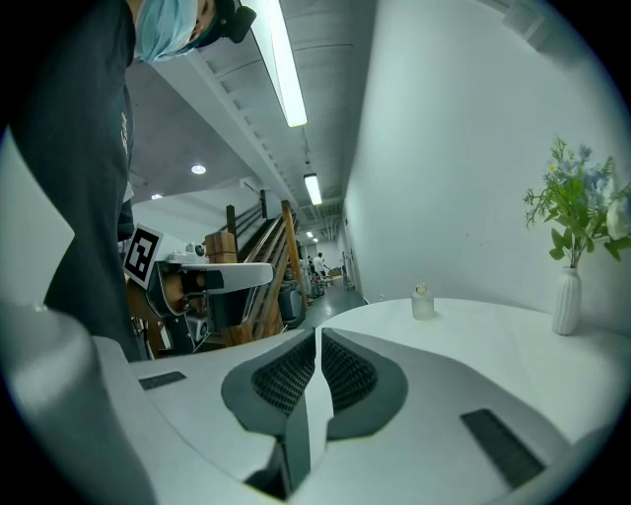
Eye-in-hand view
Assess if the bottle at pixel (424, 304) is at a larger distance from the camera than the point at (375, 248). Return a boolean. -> false
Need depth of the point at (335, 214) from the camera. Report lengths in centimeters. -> about 426 centimeters
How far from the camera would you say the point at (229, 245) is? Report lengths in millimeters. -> about 1059 millimeters
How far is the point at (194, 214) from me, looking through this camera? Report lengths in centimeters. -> about 242 centimeters
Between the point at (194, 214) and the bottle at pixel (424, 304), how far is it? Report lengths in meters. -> about 3.56 meters
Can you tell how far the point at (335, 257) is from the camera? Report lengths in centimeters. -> about 443 centimeters
